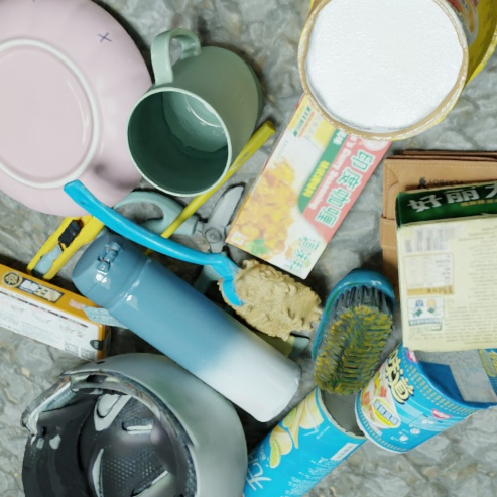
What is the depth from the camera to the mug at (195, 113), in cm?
69.9
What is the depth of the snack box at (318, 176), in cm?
74.6
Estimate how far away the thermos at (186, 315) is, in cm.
81.7
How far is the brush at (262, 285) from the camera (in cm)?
77.0
